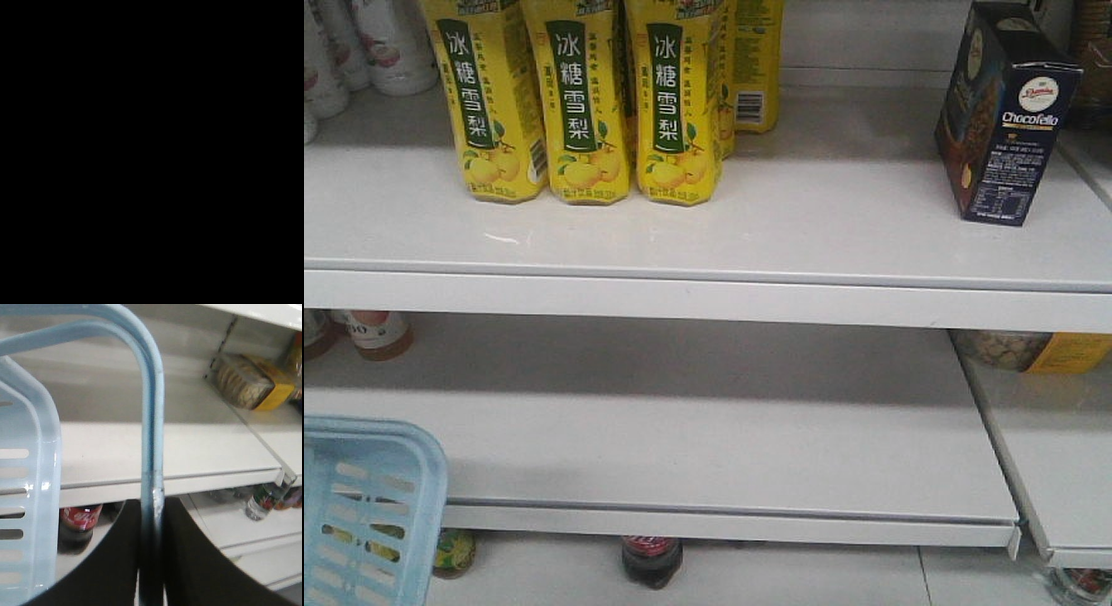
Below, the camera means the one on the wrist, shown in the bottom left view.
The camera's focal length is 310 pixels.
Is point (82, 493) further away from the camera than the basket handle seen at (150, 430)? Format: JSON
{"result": true}
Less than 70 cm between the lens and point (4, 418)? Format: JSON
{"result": true}
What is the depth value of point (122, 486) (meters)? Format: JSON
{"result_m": 0.481}
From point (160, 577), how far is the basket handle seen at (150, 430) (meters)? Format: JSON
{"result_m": 0.051}
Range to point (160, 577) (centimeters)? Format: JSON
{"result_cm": 10.2}
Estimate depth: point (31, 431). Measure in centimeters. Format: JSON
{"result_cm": 27.8}
